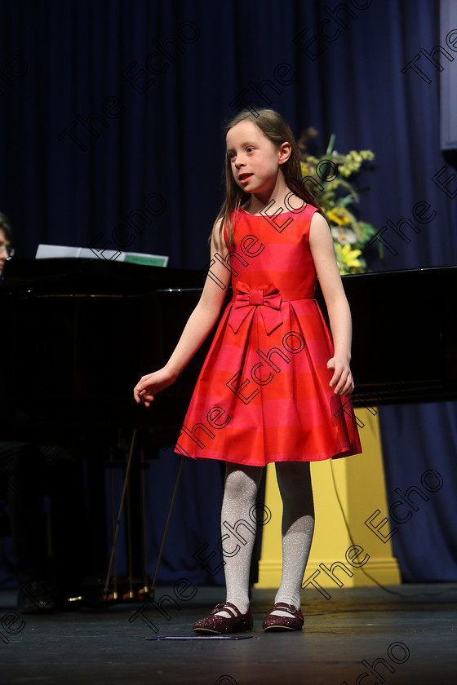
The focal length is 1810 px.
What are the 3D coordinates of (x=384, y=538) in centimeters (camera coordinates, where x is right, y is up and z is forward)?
(66, -83, 767)

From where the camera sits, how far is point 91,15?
30.4 ft

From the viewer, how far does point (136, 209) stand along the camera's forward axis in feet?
29.3

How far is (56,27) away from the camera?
9336mm

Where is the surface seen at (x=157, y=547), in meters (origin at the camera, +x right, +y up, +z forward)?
(-0.34, -0.98, 8.66)

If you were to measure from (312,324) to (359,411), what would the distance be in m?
4.01

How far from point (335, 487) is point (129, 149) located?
8.13 feet

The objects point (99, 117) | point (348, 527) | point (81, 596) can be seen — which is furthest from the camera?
point (99, 117)

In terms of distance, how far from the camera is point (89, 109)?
914 cm

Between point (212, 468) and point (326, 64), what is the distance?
1984 millimetres

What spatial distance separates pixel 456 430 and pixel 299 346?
13.7 feet

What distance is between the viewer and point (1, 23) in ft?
31.0

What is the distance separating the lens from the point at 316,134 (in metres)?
8.25

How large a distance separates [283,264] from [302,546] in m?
0.61

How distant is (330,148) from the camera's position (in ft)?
27.2

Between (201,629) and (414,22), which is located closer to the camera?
(201,629)

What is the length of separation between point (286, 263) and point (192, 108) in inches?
202

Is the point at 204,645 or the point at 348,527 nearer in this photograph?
the point at 204,645

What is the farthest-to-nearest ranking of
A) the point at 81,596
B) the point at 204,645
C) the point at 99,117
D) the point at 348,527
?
the point at 99,117, the point at 348,527, the point at 81,596, the point at 204,645

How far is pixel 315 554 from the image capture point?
743 centimetres

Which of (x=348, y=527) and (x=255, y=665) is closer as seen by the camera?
(x=255, y=665)

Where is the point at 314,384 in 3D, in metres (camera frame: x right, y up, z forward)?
(0.18, -0.09, 3.77)

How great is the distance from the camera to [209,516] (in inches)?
334
